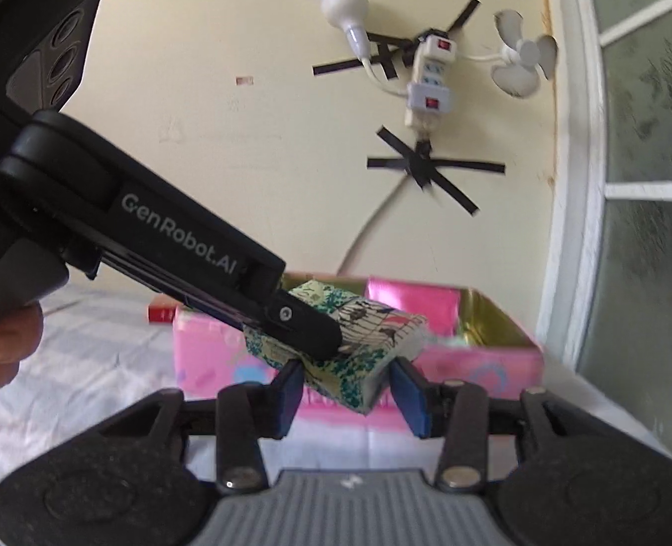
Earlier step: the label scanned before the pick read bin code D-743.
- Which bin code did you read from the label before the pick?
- The bin code read from the label was D-743.
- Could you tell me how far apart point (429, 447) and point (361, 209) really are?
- 41.8 centimeters
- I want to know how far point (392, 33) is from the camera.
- 53.6 centimeters
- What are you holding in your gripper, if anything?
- You are holding a small packet with a green and white floral pattern and dark markings.
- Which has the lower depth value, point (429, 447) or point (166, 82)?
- point (429, 447)
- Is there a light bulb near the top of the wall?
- Yes, there is a white light bulb near the top of the wall.
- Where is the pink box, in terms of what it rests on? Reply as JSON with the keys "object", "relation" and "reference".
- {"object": "pink box", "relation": "on", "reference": "white cloth-covered surface"}
